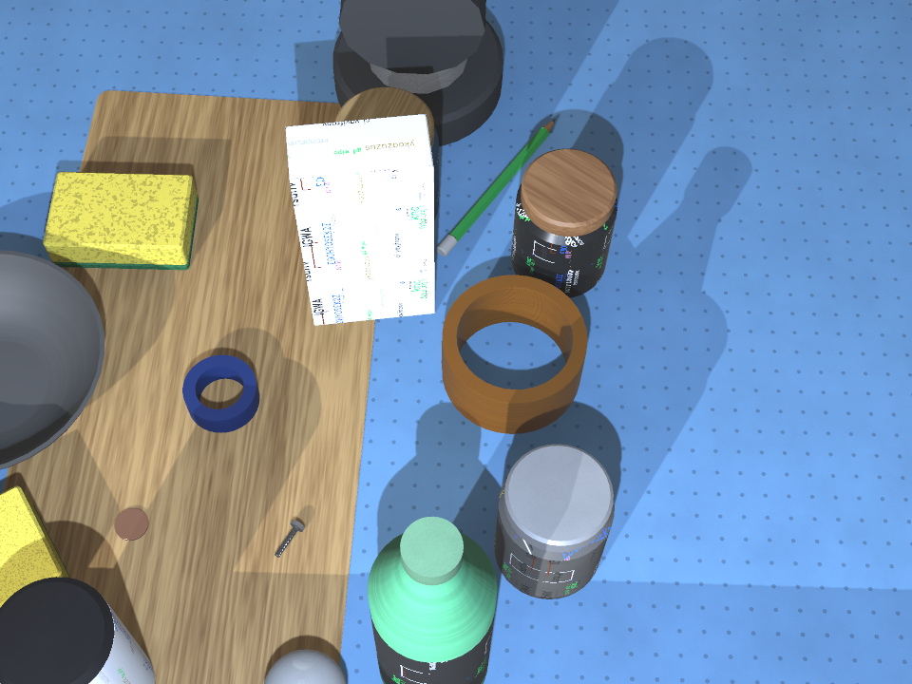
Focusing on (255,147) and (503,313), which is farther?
(255,147)

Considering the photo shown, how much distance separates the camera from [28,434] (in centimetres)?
86.8

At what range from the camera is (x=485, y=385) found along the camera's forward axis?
0.84 meters

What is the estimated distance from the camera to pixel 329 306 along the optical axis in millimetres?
895

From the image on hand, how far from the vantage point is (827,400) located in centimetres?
89.4

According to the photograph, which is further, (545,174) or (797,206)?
(797,206)

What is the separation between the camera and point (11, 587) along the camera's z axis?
0.79 meters

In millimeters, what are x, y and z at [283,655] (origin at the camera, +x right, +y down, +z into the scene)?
(-105, 191, 807)

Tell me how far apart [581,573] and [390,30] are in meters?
0.38

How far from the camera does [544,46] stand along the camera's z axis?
103.8 centimetres

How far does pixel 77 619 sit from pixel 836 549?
0.47 metres

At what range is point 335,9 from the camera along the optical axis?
105.3 centimetres

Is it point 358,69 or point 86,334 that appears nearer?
point 86,334

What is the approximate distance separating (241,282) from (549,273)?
0.22m

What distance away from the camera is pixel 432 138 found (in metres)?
0.88

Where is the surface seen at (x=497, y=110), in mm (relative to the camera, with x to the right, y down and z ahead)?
(32, -176, 1007)

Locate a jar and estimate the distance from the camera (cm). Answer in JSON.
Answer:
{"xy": [564, 220], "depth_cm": 84.7}

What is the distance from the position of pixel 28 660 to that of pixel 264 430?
0.24 m
